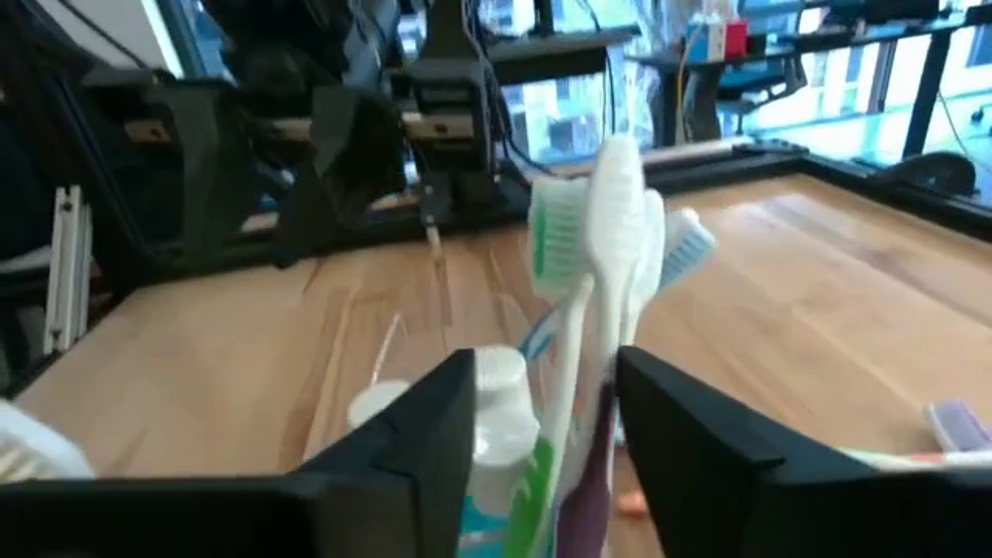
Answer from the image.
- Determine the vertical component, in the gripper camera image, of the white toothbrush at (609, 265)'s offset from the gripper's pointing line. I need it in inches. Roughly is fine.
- 1 in up.
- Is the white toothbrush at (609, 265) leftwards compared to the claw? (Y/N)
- N.
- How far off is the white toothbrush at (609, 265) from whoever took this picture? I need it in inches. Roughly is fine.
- 4 in.
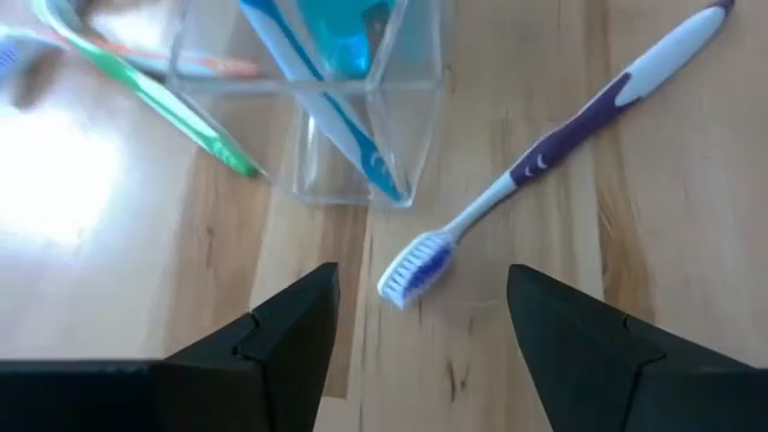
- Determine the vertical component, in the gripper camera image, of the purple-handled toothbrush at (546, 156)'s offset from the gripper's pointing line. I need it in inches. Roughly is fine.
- 1 in up.
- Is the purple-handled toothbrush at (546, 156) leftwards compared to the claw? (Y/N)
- N.
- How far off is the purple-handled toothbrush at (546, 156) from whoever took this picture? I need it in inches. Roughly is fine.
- 6 in.
